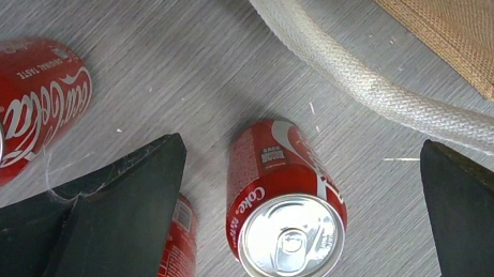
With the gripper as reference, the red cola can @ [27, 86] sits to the left.
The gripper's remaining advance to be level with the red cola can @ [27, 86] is 4.3 cm.
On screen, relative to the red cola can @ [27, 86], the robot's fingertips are lower.
